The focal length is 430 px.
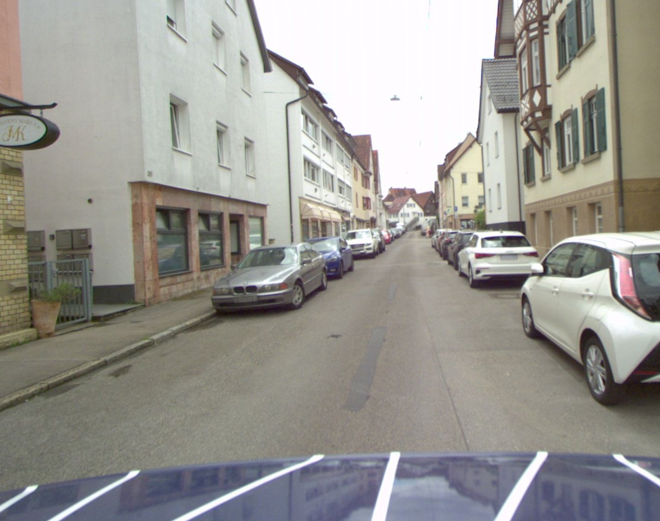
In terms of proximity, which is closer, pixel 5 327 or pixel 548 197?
pixel 5 327

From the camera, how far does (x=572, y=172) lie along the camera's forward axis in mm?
12662

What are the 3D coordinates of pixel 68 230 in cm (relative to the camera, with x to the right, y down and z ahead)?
(-581, -73, 1099)

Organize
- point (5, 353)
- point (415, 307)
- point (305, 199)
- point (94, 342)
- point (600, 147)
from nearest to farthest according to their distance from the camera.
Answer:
point (5, 353), point (94, 342), point (415, 307), point (600, 147), point (305, 199)

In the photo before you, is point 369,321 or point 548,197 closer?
point 369,321

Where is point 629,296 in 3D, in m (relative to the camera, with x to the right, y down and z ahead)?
(2.44, 0.29, 3.20)

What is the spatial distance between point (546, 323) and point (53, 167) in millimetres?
11128

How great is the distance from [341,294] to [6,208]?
715 cm

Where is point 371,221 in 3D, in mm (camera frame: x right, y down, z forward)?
(6308, -5510, 60440)

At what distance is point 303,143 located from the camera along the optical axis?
78.1 ft

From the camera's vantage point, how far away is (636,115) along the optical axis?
9.66 m

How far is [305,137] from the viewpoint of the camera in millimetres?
25024

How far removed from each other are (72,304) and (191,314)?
98.3 inches

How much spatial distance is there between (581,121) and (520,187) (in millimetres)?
10198

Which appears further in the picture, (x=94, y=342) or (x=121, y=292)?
(x=121, y=292)

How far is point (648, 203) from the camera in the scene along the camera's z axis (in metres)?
9.73

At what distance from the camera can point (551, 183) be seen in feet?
48.7

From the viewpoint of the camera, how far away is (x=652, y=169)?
9.67 meters

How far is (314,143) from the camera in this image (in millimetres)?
27036

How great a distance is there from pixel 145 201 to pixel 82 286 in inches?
97.7

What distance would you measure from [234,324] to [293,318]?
3.90ft

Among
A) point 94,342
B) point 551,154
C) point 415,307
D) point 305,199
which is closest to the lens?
point 94,342

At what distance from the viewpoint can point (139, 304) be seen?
35.7 feet
